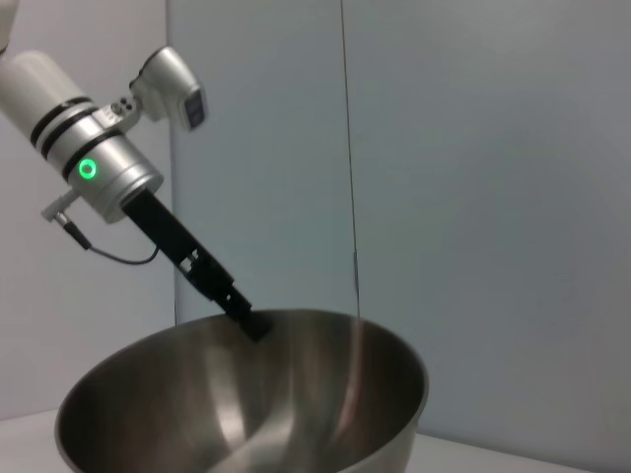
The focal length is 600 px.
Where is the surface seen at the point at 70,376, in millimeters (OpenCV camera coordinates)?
(-356, 197, 853)

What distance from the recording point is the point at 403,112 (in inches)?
26.42

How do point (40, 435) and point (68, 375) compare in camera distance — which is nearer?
point (40, 435)

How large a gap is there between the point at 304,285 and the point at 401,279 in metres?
0.16

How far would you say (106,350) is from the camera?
89.7cm

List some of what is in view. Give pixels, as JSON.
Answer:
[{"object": "bowl", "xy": [247, 404]}]

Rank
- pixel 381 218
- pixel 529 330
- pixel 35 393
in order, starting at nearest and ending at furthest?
pixel 529 330
pixel 381 218
pixel 35 393

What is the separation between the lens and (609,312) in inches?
20.49

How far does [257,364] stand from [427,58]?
1.293 feet

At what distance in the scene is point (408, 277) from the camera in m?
0.67

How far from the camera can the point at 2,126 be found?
792mm

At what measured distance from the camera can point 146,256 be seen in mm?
950

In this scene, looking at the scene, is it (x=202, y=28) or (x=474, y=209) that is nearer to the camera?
(x=474, y=209)

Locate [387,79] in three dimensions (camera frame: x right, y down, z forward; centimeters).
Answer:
(7.5, -18.2, 68.6)

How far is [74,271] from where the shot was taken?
33.92 inches

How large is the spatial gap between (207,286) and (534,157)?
32.9cm

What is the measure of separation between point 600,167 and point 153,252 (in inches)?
26.72

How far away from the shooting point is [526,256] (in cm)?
57.2
